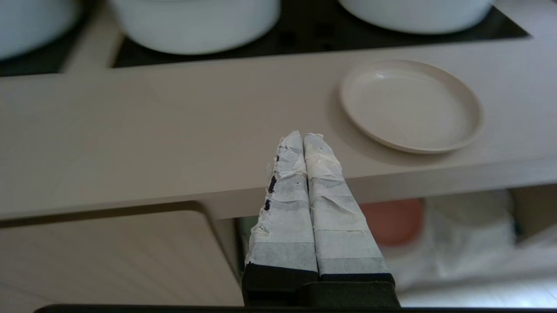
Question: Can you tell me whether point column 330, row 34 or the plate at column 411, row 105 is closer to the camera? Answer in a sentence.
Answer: Looking at point column 330, row 34 and the plate at column 411, row 105, the camera sits closer to the plate at column 411, row 105.

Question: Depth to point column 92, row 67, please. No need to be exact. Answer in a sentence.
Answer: From where the picture was taken, point column 92, row 67 is about 0.48m away.

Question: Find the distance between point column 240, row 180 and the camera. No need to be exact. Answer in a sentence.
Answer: In this image, the depth of point column 240, row 180 is roughly 0.35m.

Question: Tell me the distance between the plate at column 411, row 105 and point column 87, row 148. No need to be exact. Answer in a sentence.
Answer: Measured in 3D, the distance from the plate at column 411, row 105 to point column 87, row 148 is 0.46m.

